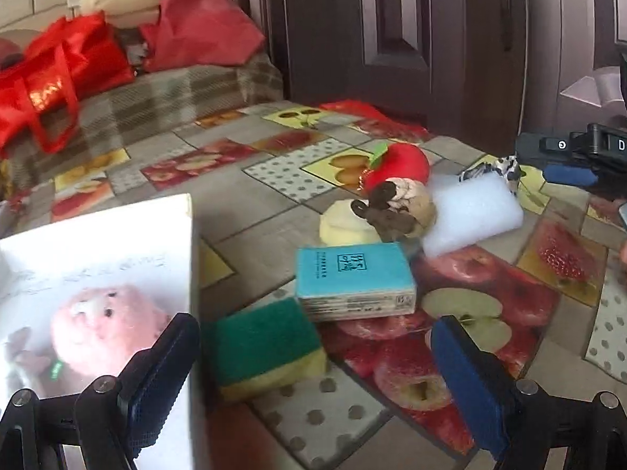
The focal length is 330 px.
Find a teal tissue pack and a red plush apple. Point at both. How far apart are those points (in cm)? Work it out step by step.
Teal tissue pack: at (353, 282), depth: about 19.1 cm
Red plush apple: at (398, 166), depth: about 26.8 cm
Offset across the image: about 10.0 cm
Depth offset = 26.8 - 19.1 = 7.7 cm
Distance = sqrt(offset across the image^2 + depth offset^2) = sqrt(10.0^2 + 7.7^2) = 12.6 cm
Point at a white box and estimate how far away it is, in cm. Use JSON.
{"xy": [71, 261], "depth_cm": 25.7}
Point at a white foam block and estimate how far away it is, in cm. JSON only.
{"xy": [471, 218], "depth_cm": 23.1}
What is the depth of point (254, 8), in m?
0.771
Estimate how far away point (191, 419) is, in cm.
11.0
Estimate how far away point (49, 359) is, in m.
0.161
